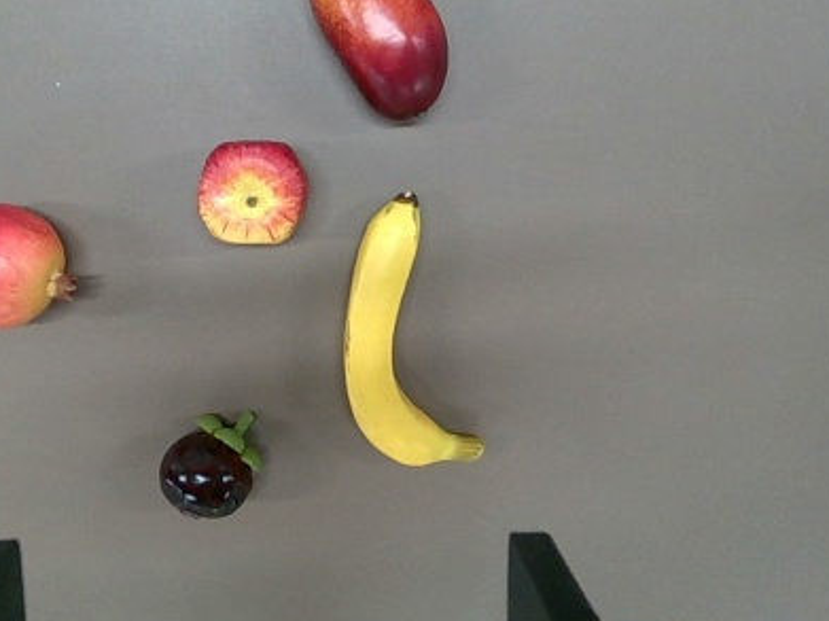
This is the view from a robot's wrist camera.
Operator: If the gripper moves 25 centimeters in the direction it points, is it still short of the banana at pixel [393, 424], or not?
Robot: Yes
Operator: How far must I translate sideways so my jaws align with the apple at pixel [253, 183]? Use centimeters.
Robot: Left by 3.1 centimeters
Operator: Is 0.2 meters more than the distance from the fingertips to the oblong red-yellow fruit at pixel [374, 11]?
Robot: No
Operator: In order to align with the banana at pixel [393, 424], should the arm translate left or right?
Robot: Right
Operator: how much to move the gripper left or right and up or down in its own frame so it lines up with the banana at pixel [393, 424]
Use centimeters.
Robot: Right by 5.6 centimeters, down by 8.9 centimeters
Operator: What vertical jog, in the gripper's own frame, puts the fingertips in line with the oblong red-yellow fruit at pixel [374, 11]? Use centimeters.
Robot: Up by 16.8 centimeters
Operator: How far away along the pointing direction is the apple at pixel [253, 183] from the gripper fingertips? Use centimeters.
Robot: 32.3 centimeters
